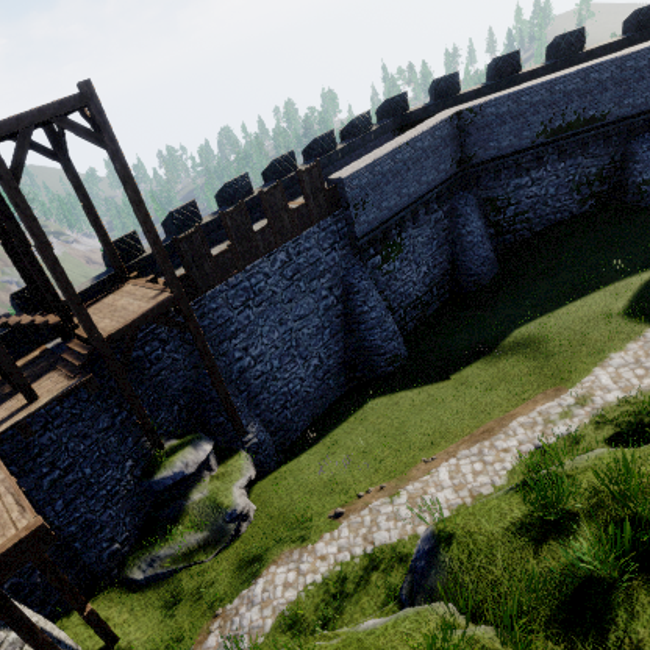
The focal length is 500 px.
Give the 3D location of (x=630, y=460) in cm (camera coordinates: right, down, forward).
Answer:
(477, 219, 833)

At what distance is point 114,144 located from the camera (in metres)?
13.6

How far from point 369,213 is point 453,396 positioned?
8.55m

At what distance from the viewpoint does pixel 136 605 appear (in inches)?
531

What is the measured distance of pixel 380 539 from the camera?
13093mm

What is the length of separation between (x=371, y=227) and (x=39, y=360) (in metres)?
14.4

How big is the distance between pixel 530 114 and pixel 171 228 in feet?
57.3

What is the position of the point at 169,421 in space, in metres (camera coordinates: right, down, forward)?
(-5.48, 3.39, 16.78)

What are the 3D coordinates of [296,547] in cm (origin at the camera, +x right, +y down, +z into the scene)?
(-83, 638, 1361)

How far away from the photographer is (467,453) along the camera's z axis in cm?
1528

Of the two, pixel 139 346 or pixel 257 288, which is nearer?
pixel 139 346

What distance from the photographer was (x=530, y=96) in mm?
25638

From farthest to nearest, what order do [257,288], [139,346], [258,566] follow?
1. [257,288]
2. [139,346]
3. [258,566]

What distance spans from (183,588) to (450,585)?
33.9ft

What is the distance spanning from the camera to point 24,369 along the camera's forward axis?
15492 millimetres

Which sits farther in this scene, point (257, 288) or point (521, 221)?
point (521, 221)

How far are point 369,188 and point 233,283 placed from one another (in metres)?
7.60

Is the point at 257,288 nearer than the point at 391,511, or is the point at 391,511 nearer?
the point at 391,511

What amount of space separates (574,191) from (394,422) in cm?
1651

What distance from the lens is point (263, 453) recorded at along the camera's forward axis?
18.8 metres

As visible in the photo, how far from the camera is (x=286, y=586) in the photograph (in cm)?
1240

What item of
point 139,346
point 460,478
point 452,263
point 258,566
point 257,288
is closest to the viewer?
point 258,566

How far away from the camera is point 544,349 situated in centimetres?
2024
